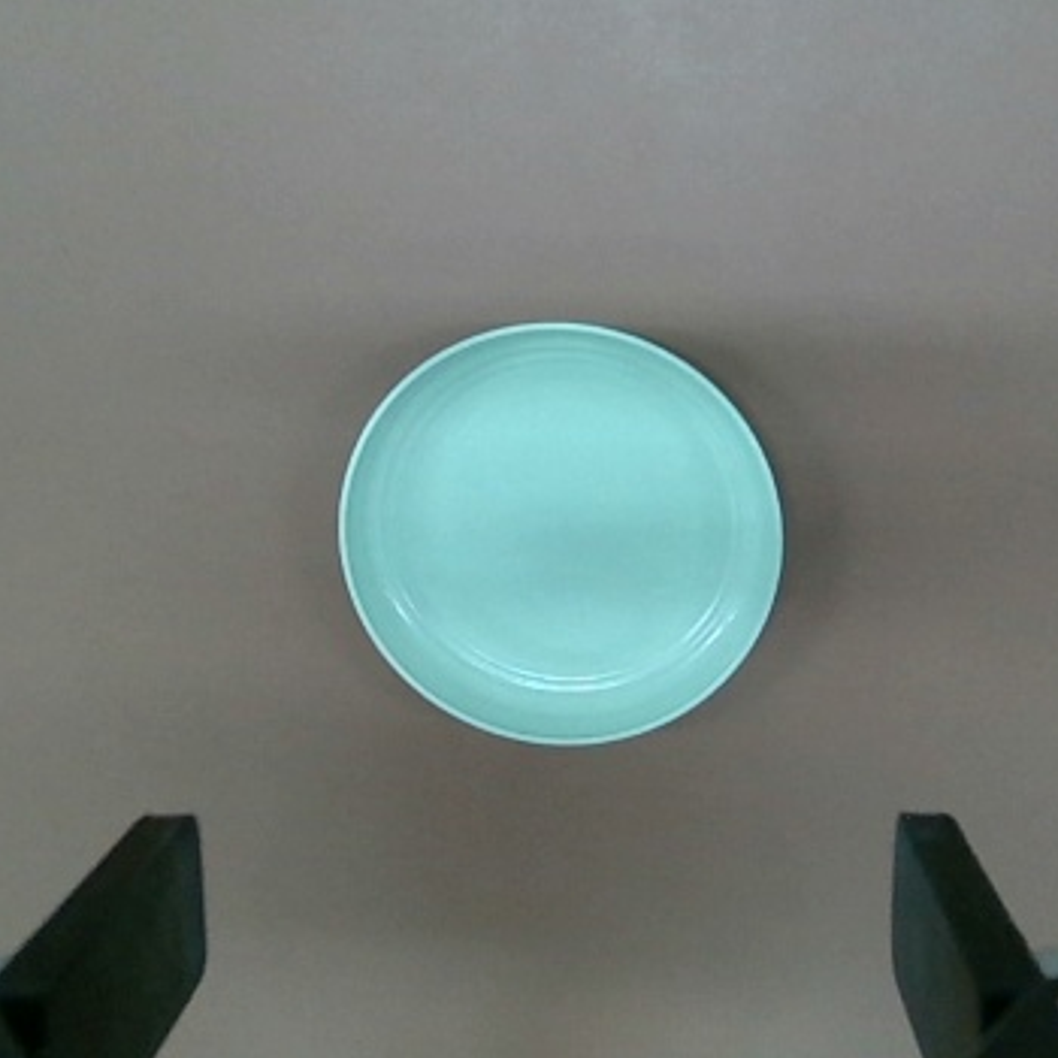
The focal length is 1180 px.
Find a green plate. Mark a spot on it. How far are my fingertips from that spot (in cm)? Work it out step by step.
Where the fingertips would meet: at (552, 840), depth ≈ 16.4 cm
Green plate: at (560, 503), depth ≈ 53.9 cm
Forward = object depth − fingertip depth = 53.9 − 16.4 = 37.5 cm
Right of the fingertips ≈ -2.0 cm
Down from the fingertips ≈ -1.4 cm
Total distance = √(forward² + right² + down²) = √(37.5² + (-2.0)² + (-1.4)²) = 37.6 cm
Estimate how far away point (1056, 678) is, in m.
0.550
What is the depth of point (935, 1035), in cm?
12.7
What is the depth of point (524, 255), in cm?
52.1
